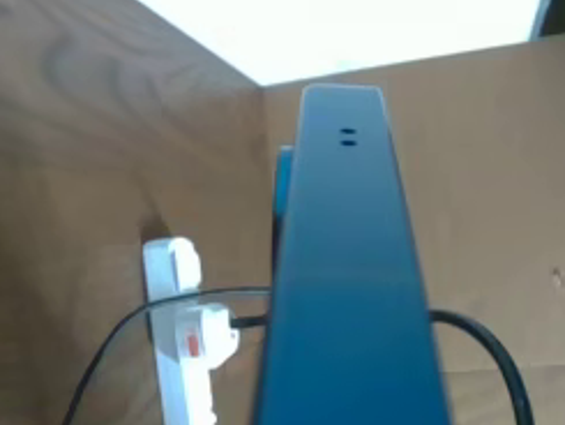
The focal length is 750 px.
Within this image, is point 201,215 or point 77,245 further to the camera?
point 201,215

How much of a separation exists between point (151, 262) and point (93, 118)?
0.401 ft

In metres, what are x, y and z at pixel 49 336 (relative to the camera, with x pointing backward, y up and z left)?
(-0.465, -0.077, 0.144)

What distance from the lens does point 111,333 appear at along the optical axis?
54.0cm

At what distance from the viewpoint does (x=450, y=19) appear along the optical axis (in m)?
0.850

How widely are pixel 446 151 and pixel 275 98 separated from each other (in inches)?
9.61

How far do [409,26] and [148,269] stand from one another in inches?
16.92

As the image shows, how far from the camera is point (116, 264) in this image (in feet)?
1.856

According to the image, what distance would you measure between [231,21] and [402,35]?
22.1 cm

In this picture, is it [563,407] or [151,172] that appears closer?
[151,172]

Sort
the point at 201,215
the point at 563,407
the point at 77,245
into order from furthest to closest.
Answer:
the point at 563,407, the point at 201,215, the point at 77,245

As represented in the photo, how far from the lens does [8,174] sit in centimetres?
44.8

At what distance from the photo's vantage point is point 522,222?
93.3cm

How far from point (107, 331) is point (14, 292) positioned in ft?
0.367

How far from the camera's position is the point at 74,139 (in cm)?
53.4

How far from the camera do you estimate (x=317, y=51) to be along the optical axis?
92.0 cm

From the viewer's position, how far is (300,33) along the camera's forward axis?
843 millimetres

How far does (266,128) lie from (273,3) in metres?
0.321

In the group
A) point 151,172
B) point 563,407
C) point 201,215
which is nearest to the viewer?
point 151,172

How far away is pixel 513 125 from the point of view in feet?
3.079

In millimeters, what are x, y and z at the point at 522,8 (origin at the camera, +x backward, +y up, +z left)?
(-831, 221, -262)

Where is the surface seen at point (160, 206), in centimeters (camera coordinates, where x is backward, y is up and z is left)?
(-66.4, 0.4, 10.6)
